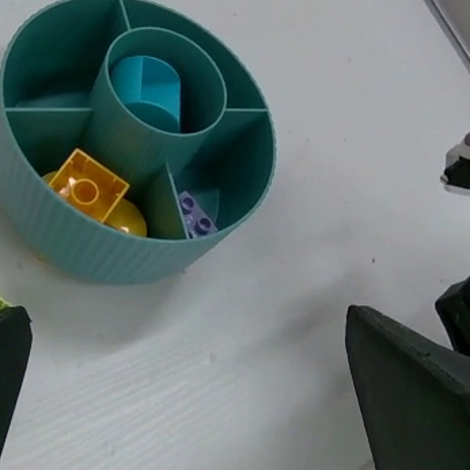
right or left: where does the purple brick at column 199, row 224 have to go to get to the round teal dish at column 48, row 116?
Left

I need the image direction: is the purple brick at column 199, row 224 up or down from the round teal dish at column 48, row 116 in this shot?
Down

